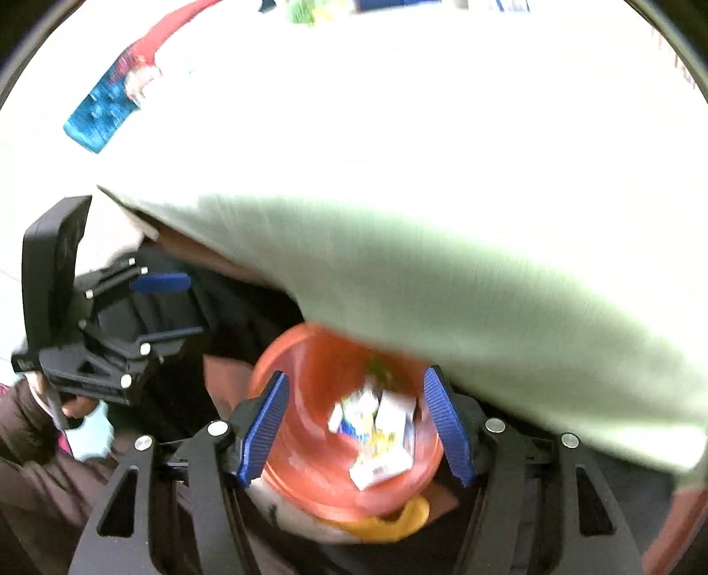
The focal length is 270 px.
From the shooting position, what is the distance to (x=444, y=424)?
0.318ft

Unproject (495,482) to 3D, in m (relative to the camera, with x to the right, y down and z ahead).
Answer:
(0.036, 0.045, 0.052)

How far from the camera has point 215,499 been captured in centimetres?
4.8

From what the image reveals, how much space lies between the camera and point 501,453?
0.062 meters

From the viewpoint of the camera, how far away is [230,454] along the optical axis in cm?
7.2

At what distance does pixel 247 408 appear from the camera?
3.72 inches

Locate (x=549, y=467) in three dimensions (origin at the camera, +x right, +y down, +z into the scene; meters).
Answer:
(0.060, 0.050, 0.057)

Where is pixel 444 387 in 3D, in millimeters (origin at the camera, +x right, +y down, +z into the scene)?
(36, 33, 103)

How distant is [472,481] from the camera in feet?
0.210

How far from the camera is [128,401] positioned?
127mm

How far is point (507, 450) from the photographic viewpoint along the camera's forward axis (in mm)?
63

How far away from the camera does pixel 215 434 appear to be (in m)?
0.074
